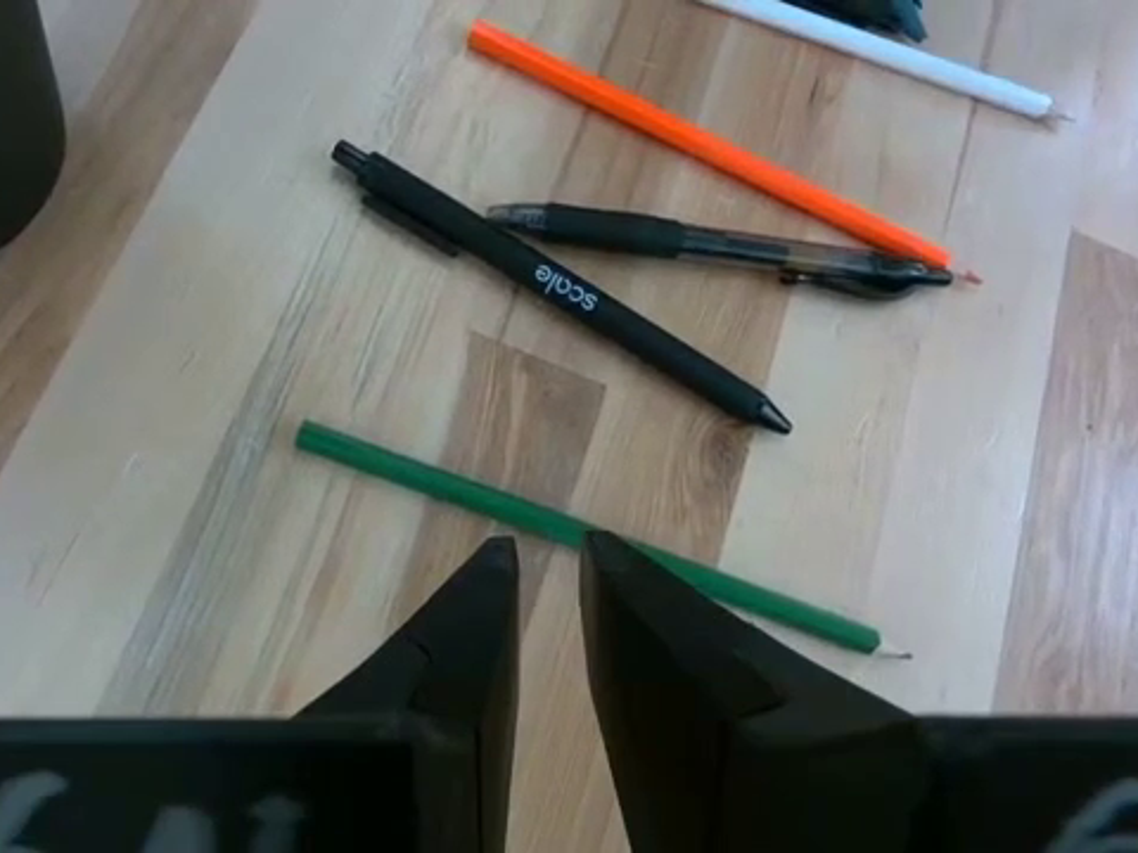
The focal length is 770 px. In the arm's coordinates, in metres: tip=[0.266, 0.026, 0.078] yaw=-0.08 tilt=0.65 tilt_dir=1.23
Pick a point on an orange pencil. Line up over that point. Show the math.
Orange pencil: pixel (591, 91)
Where the gripper would land: (451, 605)
Offset right in the image ~ 0.039 m
Offset up in the image ~ 0.149 m
Image right, in the arm's axes = (cos(yaw), sin(yaw)) = (cos(-0.08), sin(-0.08)) = (0.997, -0.080)
Image up, in the arm's axes = (-sin(yaw), cos(yaw)) = (0.080, 0.997)
Move = offset right * image right + offset up * image up = 0.039 * (0.997, -0.080) + 0.149 * (0.080, 0.997) = (0.051, 0.145) m
Target = tip + move = (0.266, 0.026) + (0.051, 0.145) = (0.317, 0.171) m
Distance to move = sqrt(0.051**2 + 0.145**2) = 0.154 m
Lined up to begin with (within 0.02 m)? 0.154 >= 0.02, so no
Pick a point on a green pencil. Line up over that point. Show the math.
Green pencil: pixel (328, 441)
Where the gripper would land: (451, 605)
Offset right in the image ~ -0.032 m
Offset up in the image ~ 0.041 m
Image right, in the arm's axes = (cos(yaw), sin(yaw)) = (cos(-0.08), sin(-0.08)) = (0.997, -0.080)
Image up, in the arm's axes = (-sin(yaw), cos(yaw)) = (0.080, 0.997)
Move = offset right * image right + offset up * image up = -0.032 * (0.997, -0.080) + 0.041 * (0.080, 0.997) = (-0.029, 0.043) m
Target = tip + move = (0.266, 0.026) + (-0.029, 0.043) = (0.237, 0.069) m
Distance to move = sqrt((-0.029)**2 + 0.043**2) = 0.052 m
Lined up to begin with (within 0.02 m)? 0.052 >= 0.02, so no
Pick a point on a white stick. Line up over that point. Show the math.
White stick: pixel (854, 39)
Where the gripper would land: (451, 605)
Offset right in the image ~ 0.131 m
Offset up in the image ~ 0.181 m
Image right, in the arm's axes = (cos(yaw), sin(yaw)) = (cos(-0.08), sin(-0.08)) = (0.997, -0.080)
Image up, in the arm's axes = (-sin(yaw), cos(yaw)) = (0.080, 0.997)
Move = offset right * image right + offset up * image up = 0.131 * (0.997, -0.080) + 0.181 * (0.080, 0.997) = (0.145, 0.170) m
Target = tip + move = (0.266, 0.026) + (0.145, 0.170) = (0.411, 0.196) m
Distance to move = sqrt(0.145**2 + 0.170**2) = 0.223 m
Lined up to begin with (within 0.02 m)? 0.223 >= 0.02, so no
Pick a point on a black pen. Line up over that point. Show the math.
Black pen: pixel (401, 197)
Where the gripper would land: (451, 605)
Offset right in the image ~ -0.017 m
Offset up in the image ~ 0.107 m
Image right, in the arm's axes = (cos(yaw), sin(yaw)) = (cos(-0.08), sin(-0.08)) = (0.997, -0.080)
Image up, in the arm's axes = (-sin(yaw), cos(yaw)) = (0.080, 0.997)
Move = offset right * image right + offset up * image up = -0.017 * (0.997, -0.080) + 0.107 * (0.080, 0.997) = (-0.008, 0.108) m
Target = tip + move = (0.266, 0.026) + (-0.008, 0.108) = (0.258, 0.134) m
Distance to move = sqrt((-0.008)**2 + 0.108**2) = 0.108 m
Lined up to begin with (within 0.02 m)? 0.108 >= 0.02, so no
